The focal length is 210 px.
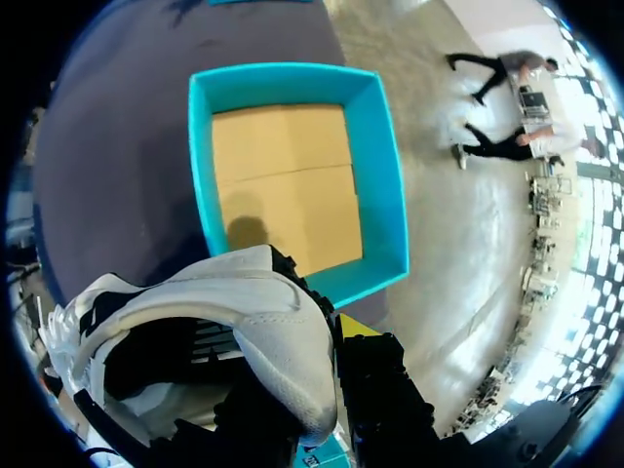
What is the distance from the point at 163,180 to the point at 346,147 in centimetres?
37.3

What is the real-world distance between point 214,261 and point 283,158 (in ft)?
0.970

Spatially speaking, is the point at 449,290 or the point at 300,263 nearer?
the point at 300,263

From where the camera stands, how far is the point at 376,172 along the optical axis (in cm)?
35.3

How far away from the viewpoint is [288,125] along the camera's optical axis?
0.349 m

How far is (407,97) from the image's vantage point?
140.0 cm

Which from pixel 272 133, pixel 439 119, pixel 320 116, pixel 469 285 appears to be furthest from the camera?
pixel 469 285

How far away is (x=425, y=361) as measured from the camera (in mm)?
2209

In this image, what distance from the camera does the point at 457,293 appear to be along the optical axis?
2.181 metres

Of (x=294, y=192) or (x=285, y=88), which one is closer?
(x=285, y=88)

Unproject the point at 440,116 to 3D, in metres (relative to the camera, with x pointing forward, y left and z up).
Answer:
(1.597, -1.181, 1.271)

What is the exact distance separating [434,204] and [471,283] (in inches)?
60.55

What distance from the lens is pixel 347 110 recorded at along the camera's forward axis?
0.372 meters

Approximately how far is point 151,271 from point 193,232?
0.126m

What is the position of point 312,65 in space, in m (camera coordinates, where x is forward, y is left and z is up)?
(0.219, 0.019, 0.253)

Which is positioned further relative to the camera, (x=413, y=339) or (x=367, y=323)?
(x=413, y=339)

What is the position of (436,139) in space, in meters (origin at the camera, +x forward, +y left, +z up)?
(1.609, -1.068, 0.965)

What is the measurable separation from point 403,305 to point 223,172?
6.023 feet

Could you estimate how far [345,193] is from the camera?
0.422 m

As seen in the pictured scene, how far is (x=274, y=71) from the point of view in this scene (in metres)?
0.213

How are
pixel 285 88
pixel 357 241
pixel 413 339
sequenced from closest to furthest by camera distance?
pixel 285 88
pixel 357 241
pixel 413 339

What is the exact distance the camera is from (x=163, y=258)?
0.298 meters

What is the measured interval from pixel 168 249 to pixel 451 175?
2.275m
